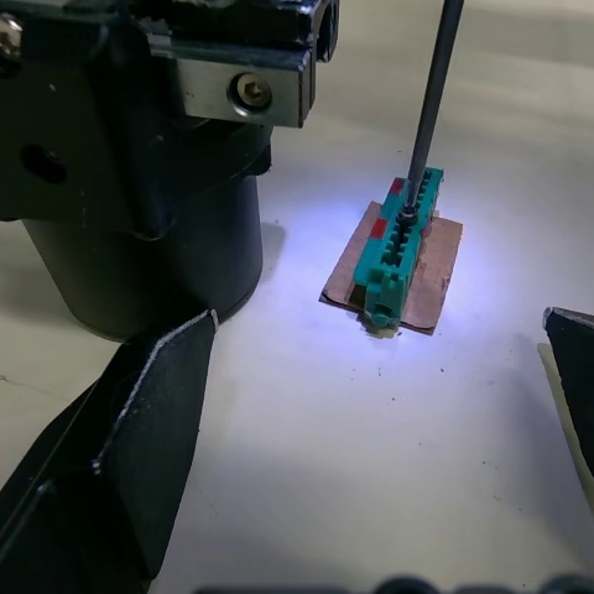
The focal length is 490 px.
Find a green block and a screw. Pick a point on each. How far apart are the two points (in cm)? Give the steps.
Green block: at (389, 259), depth ≈ 11.2 cm
Screw: at (4, 30), depth ≈ 5.3 cm
Difference across the image ≈ 5.2 cm
Depth difference = 11.2 - 5.3 = 5.9 cm
Straight-line distance = √(difference across the image² + depth difference²) = √(5.2² + 5.9²) = 7.9 cm
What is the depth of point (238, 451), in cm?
9.2
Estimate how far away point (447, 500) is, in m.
0.089
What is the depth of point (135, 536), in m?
0.062
